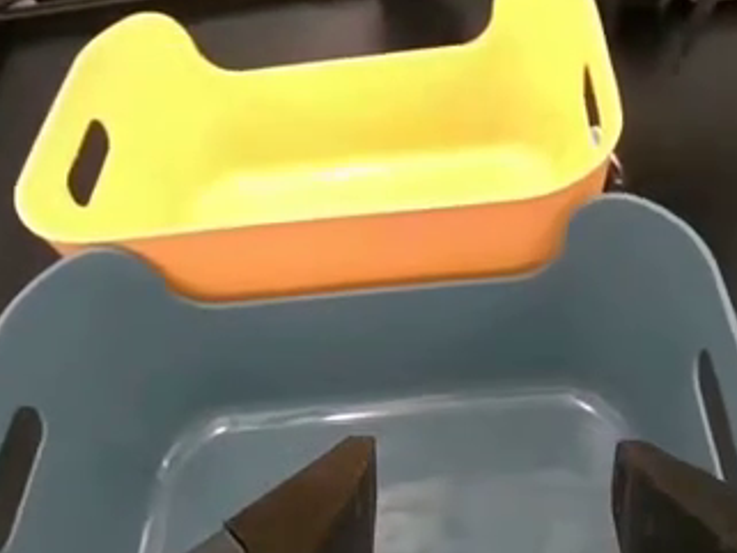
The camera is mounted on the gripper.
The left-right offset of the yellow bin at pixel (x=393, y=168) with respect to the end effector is 3.5 centimetres left.
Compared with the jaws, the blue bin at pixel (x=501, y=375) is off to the right.
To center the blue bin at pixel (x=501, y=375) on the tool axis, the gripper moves 2.6 centimetres right and 8.8 centimetres down.
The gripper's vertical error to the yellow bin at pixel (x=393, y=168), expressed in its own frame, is 0.1 centimetres up.
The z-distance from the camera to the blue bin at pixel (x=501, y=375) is 38.3 centimetres.
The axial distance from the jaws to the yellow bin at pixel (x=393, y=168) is 39.7 centimetres.
